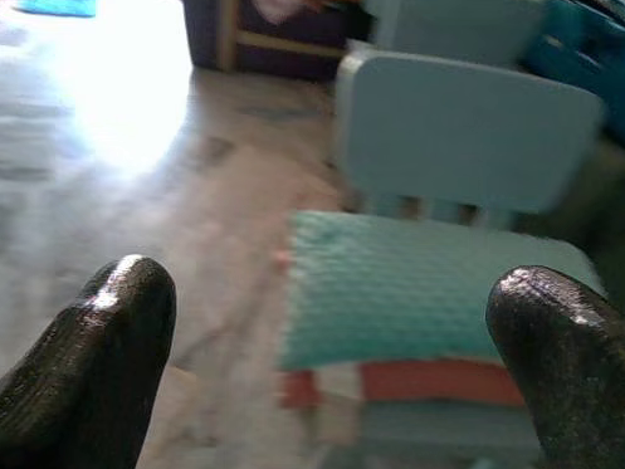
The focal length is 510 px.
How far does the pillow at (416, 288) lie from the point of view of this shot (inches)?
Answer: 23.6 in
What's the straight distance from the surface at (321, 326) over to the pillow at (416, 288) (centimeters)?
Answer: 12.3 cm
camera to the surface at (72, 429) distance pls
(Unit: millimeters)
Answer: 59 mm
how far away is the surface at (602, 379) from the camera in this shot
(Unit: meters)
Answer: 0.071 m
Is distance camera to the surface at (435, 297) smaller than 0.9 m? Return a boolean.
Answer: true
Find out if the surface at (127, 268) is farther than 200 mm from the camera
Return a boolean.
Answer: false
